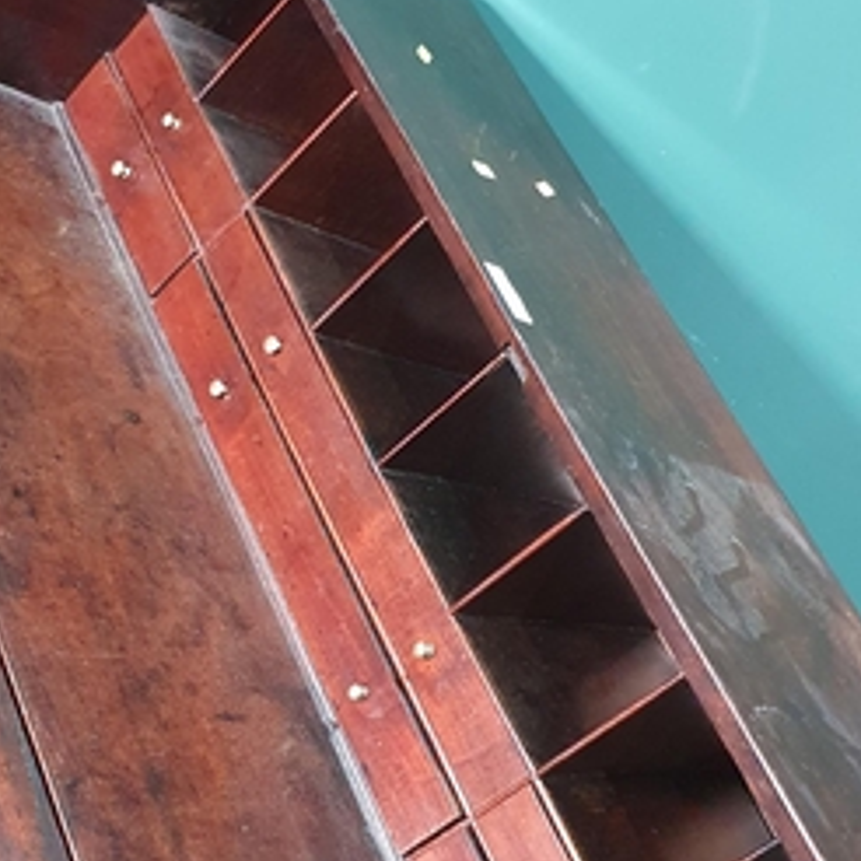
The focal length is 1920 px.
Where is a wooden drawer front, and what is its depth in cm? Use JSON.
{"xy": [306, 568], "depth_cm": 116.7}
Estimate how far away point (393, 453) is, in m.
1.140
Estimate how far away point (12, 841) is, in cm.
95.7
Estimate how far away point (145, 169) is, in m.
1.277
